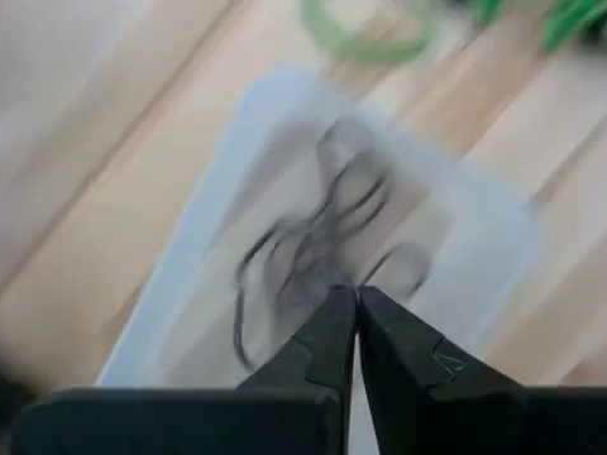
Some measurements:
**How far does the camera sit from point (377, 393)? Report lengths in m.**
0.082 m

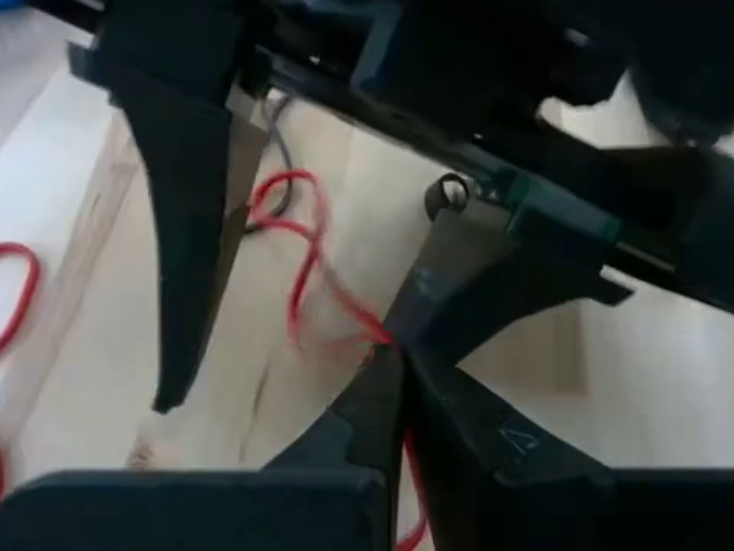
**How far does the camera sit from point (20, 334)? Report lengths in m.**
0.149 m

